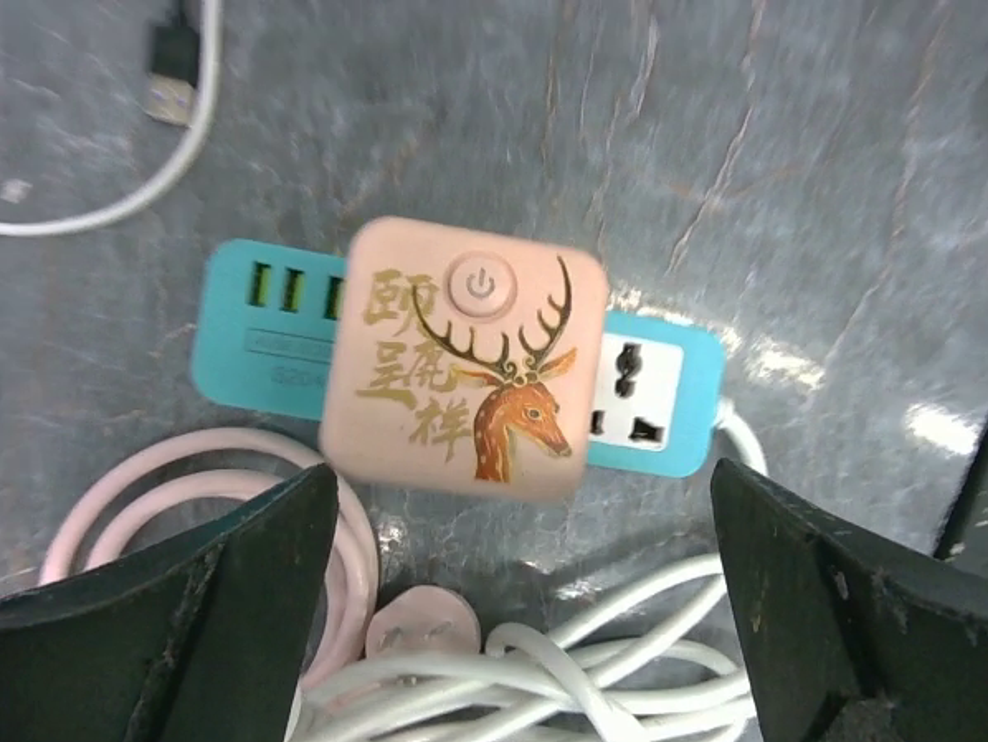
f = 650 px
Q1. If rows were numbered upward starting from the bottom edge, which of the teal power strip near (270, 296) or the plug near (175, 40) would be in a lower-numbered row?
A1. the teal power strip

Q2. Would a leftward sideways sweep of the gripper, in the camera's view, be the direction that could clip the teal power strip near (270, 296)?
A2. yes

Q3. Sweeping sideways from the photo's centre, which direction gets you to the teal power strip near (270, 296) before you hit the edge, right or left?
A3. left

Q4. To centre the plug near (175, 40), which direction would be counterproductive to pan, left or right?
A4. right

